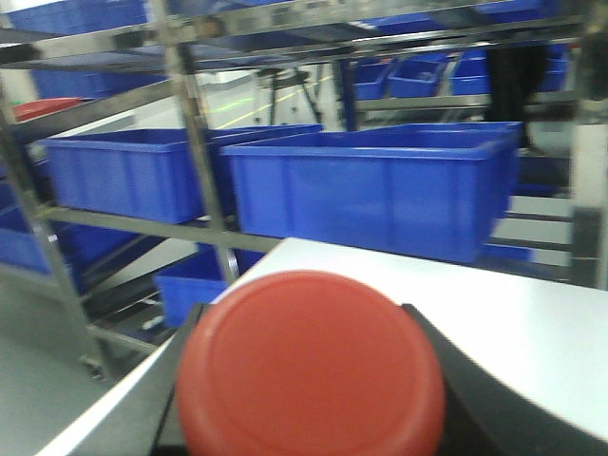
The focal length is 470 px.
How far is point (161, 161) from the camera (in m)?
0.967
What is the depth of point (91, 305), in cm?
146.5
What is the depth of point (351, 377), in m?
0.077
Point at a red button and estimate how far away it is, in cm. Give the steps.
Position in the image: (305, 365)
Edges: (181, 363), (437, 363)
Size in the image = 437 - 181 = 256 px
True size ≈ 4.3 cm
Depth = focal length * true size / size in the image = 470 * 4.3 / 256 = 7.9 cm
